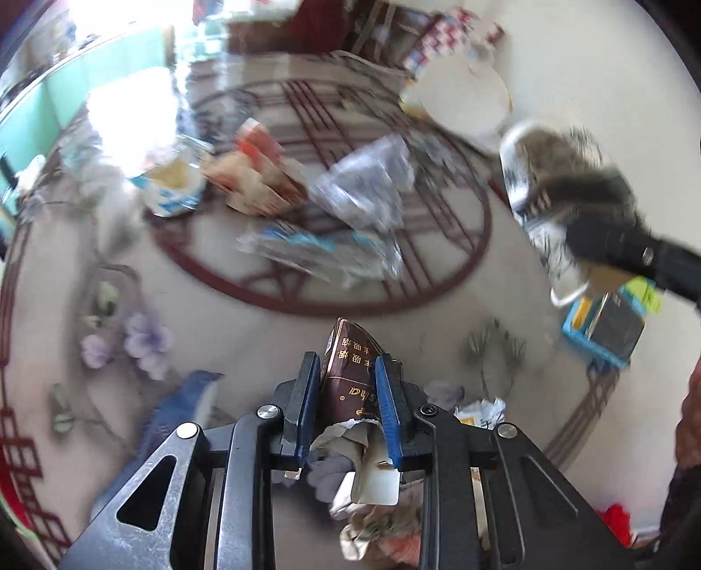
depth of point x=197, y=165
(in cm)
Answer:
roughly 20.9 cm
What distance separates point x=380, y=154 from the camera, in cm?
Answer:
roughly 18.7 cm
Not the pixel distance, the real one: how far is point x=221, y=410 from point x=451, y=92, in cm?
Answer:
roughly 50.2 cm
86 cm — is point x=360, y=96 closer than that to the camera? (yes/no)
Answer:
yes
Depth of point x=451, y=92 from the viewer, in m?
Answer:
roughly 0.326 m
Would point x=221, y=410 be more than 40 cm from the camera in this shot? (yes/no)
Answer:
no
